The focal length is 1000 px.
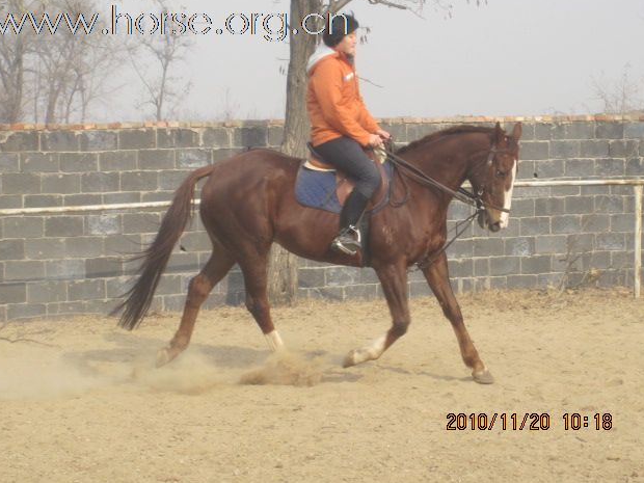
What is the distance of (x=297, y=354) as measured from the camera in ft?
26.1

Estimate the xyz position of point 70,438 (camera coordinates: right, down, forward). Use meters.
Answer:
(-1.44, 1.13, 5.71)

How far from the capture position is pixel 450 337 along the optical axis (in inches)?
368

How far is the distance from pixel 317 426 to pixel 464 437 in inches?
34.9

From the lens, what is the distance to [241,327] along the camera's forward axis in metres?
10.1

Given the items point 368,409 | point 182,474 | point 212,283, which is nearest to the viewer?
point 182,474

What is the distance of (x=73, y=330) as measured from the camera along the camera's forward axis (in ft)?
33.0

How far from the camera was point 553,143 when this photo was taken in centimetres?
1219

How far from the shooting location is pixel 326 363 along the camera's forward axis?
322 inches

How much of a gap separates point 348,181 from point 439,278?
99cm

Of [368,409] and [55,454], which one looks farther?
[368,409]

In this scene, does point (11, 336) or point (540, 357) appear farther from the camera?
point (11, 336)

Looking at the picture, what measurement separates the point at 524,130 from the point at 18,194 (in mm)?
5903

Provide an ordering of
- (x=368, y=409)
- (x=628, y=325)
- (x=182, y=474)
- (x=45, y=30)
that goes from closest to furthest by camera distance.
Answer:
1. (x=182, y=474)
2. (x=368, y=409)
3. (x=628, y=325)
4. (x=45, y=30)

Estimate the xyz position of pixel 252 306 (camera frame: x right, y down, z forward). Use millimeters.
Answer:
(-532, 504, 7691)

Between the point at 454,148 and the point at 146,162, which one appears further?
the point at 146,162

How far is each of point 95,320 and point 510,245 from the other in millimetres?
4993

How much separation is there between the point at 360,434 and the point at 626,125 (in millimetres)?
8027

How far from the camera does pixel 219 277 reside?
799 cm

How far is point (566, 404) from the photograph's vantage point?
21.2 ft

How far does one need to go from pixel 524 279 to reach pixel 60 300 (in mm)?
5466

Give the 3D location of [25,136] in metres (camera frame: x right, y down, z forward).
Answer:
(-3.11, -1.10, 10.48)

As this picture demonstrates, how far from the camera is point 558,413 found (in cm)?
621
